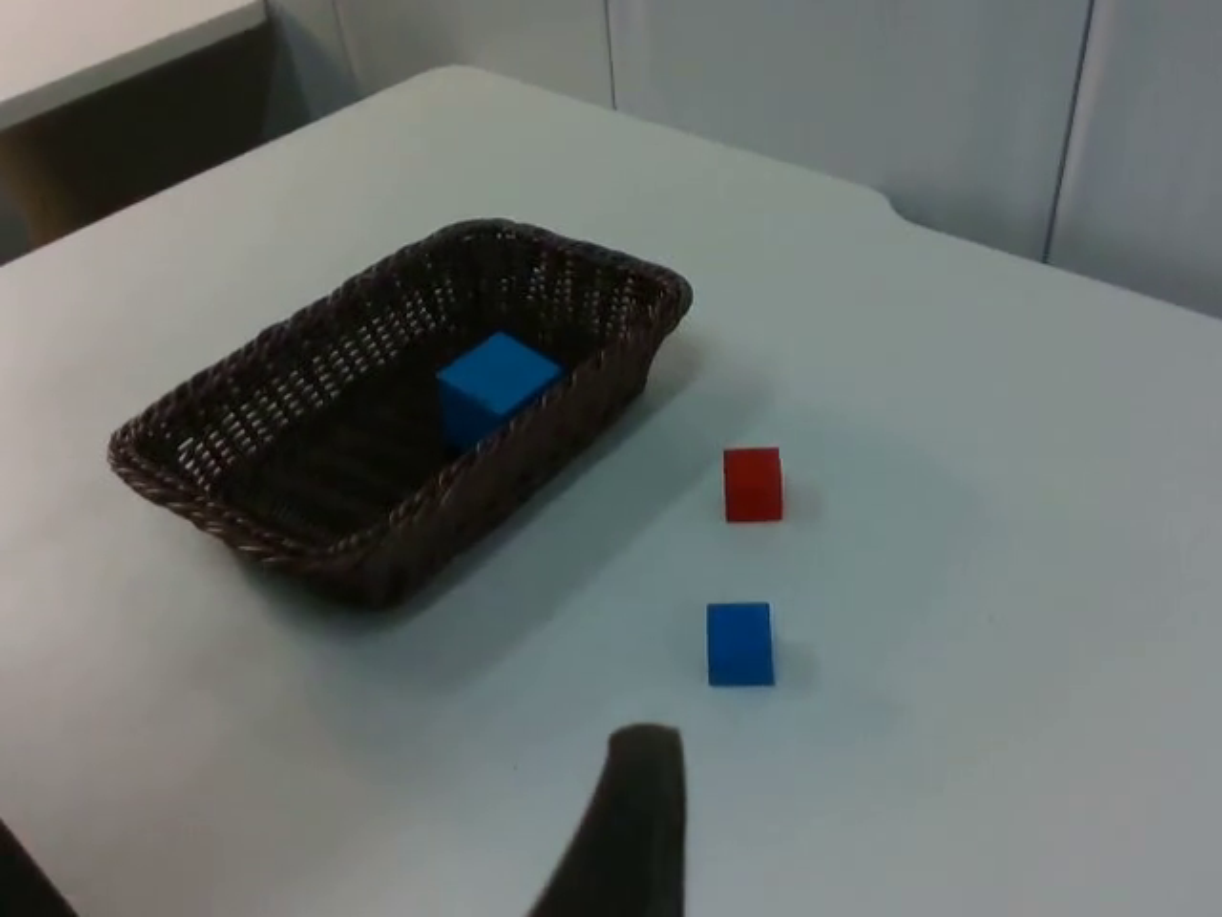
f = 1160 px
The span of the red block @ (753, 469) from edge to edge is 3 centimetres.
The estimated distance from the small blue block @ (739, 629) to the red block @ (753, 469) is 11 centimetres.
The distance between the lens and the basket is 67 centimetres.
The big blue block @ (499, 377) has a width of 6 centimetres.
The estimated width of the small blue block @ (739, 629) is 3 centimetres.
